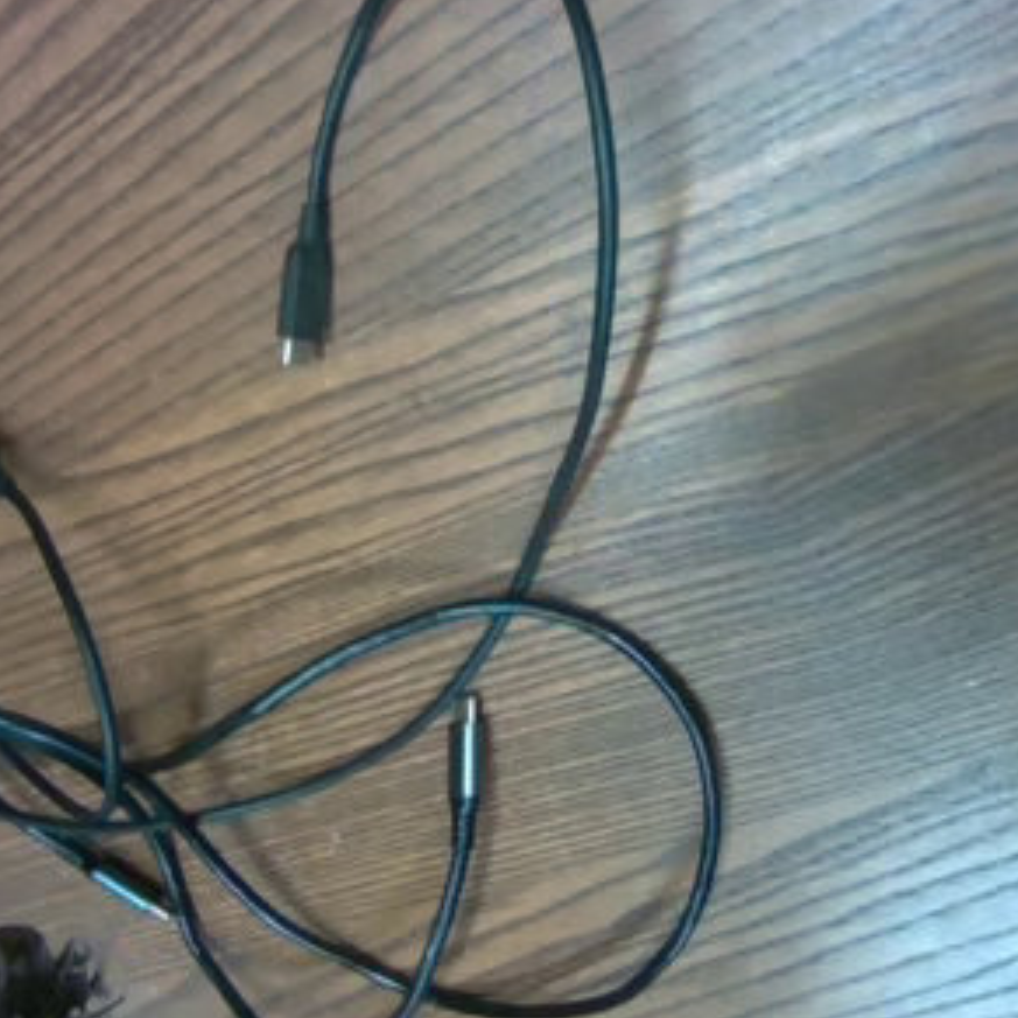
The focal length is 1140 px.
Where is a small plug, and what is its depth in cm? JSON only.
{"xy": [306, 271], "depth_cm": 29.2}
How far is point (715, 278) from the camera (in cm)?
27.8
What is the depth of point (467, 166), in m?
0.28
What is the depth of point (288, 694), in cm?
33.6
